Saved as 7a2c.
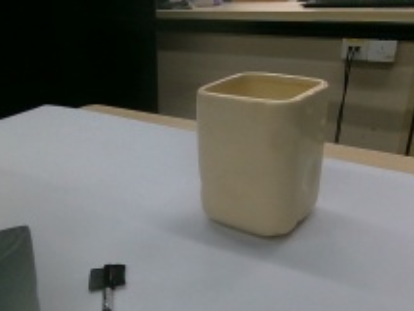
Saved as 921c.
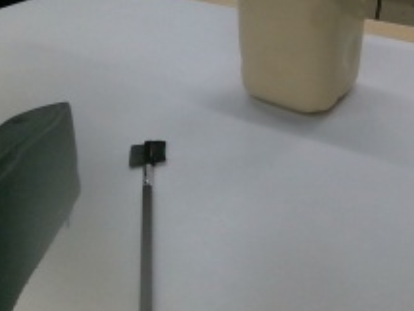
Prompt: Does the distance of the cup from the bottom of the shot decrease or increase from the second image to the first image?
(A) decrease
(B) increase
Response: A

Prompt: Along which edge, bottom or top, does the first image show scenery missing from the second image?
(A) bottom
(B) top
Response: B

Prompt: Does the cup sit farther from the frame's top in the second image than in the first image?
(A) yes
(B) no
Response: B

